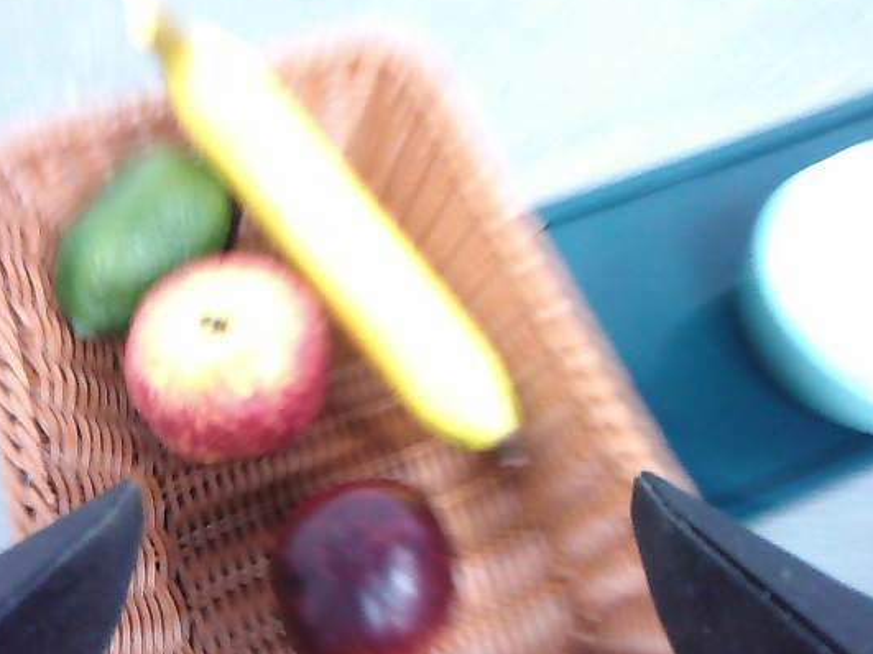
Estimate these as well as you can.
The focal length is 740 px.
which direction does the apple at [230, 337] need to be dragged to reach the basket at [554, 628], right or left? right
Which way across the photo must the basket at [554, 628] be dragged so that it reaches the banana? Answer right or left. left
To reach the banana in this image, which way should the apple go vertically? up
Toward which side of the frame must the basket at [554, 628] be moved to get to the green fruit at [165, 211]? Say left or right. left
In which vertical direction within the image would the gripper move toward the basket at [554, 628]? down
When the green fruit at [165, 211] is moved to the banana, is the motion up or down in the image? up
